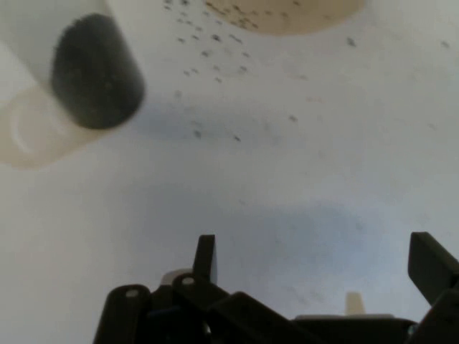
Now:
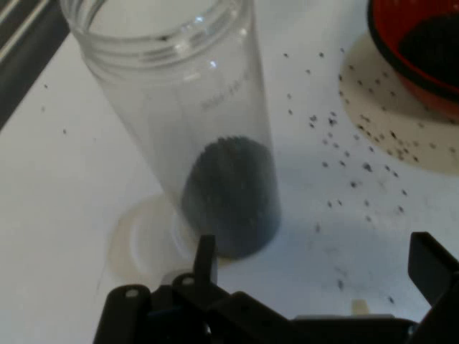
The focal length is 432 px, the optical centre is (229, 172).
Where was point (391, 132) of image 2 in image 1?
[235, 6]
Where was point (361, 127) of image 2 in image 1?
[209, 4]
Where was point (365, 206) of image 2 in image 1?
[216, 71]
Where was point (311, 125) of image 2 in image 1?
[167, 7]
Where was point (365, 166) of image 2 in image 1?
[215, 38]
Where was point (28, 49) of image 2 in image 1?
out of view
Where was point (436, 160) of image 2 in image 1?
[271, 25]
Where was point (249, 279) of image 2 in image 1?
[122, 144]
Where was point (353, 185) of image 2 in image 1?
[205, 55]
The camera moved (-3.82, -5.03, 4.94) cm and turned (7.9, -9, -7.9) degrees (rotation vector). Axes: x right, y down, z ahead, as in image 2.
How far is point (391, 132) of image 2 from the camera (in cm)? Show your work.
In image 1: (235, 6)
Lens distortion: small
Corrected for the turn = (235, 6) rotated by (-7.9, 9, 7.9) degrees = (320, 76)
Disparity in x = 320 - 391 = -71 px
Pixels from centre = 320 - 229 = 91 px
Depth = (focal length * move right - pixels from centre * move ahead) / disparity = (432 * (-3.82) - 91 * 4.94) / (-71) = (-1650.24 - 449.54) / (-71) = -2099.78 / (-71) = 29.6 cm
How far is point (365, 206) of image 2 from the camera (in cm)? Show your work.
In image 1: (216, 71)
Lens distortion: small
Corrected for the turn = (216, 71) rotated by (-7.9, 9, 7.9) degrees = (293, 135)
Disparity in x = 293 - 365 = -72 px
Pixels from centre = 293 - 229 = 64 px
Depth = (focal length * move right - pixels from centre * move ahead) / disparity = (432 * (-3.82) - 64 * 4.94) / (-72) = (-1650.24 - 316.16) / (-72) = -1966.4 / (-72) = 27.3 cm
